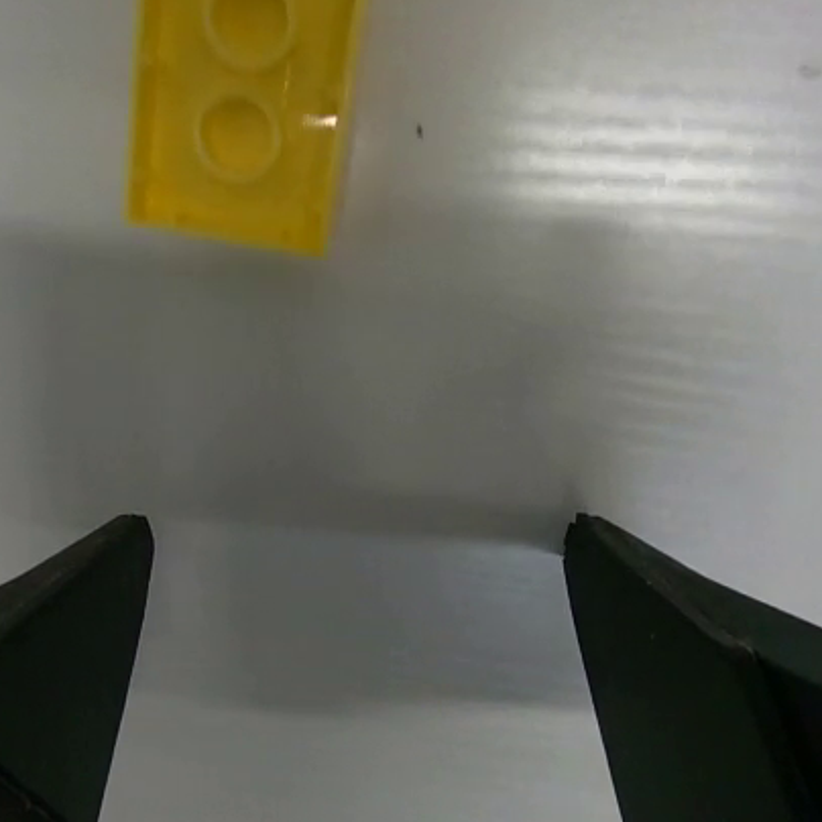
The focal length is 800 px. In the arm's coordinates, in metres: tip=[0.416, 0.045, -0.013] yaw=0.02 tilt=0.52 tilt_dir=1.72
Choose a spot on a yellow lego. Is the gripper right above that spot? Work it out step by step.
Yellow lego: pixel (249, 1)
Going straight down, the gripper lands at: (357, 524)
Offset right in the picture ~ -0.015 m
Offset up in the picture ~ 0.088 m
Picture right, in the arm's axes = (cos(yaw), sin(yaw)) = (cos(0.02), sin(0.02)) = (1.000, 0.020)
Picture up, in the arm's axes = (-sin(yaw), cos(yaw)) = (-0.020, 1.000)
Move = offset right * picture right + offset up * picture up = -0.015 * (1.000, 0.020) + 0.088 * (-0.020, 1.000) = (-0.017, 0.088) m
Target = tip + move = (0.416, 0.045) + (-0.017, 0.088) = (0.399, 0.133) m
Distance to move = sqrt((-0.017)**2 + 0.088**2) = 0.090 m
Lined up (within 0.02 m)? 0.090 >= 0.02, so no
